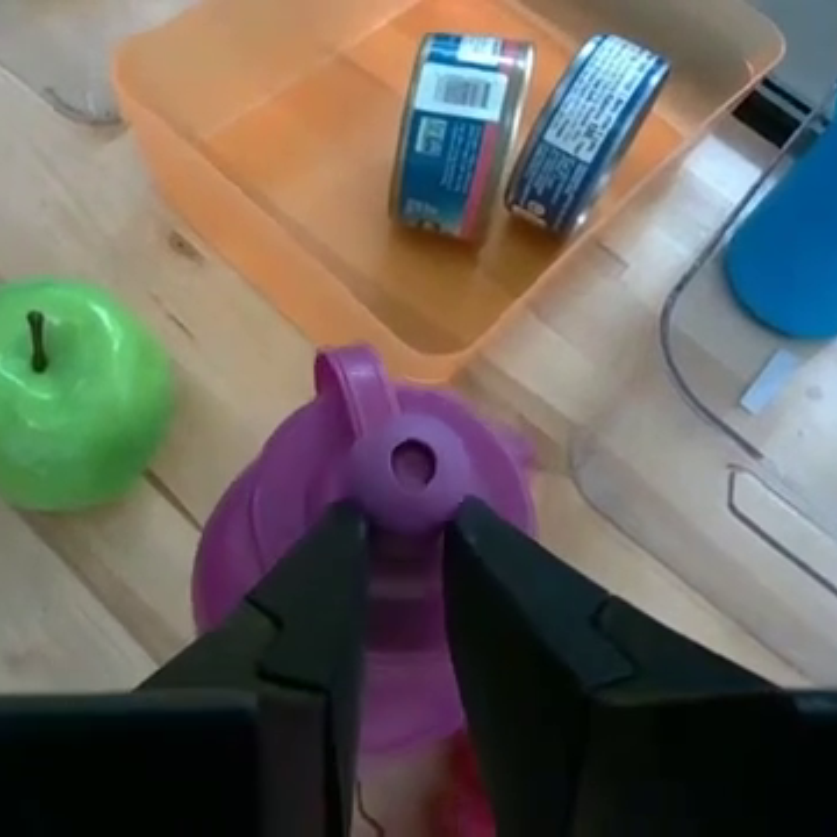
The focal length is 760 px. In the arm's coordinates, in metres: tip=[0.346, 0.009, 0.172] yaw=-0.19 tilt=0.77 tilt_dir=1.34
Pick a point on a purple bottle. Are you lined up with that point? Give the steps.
Purple bottle: at (405, 610)
Where the gripper would land if it went straight down: (420, 540)
Error right in the picture ≈ -0.001 m
Error up in the picture ≈ -0.008 m
Picture right, in the arm's axes = (cos(yaw), sin(yaw)) = (cos(-0.19), sin(-0.19)) = (0.982, -0.189)
Picture up, in the arm's axes = (-sin(yaw), cos(yaw)) = (0.189, 0.982)
Move = error right * picture right + error up * picture up = -0.001 * (0.982, -0.189) + (-0.008) * (0.189, 0.982) = (-0.002, -0.008) m
Goal = tip + move = (0.346, 0.009) + (-0.002, -0.008) = (0.344, 0.001) m
Length of the move = sqrt((-0.002)^2 + (-0.008)^2) = 0.008 m
Lined up (within 0.02 m)? 0.008 < 0.02, so yes
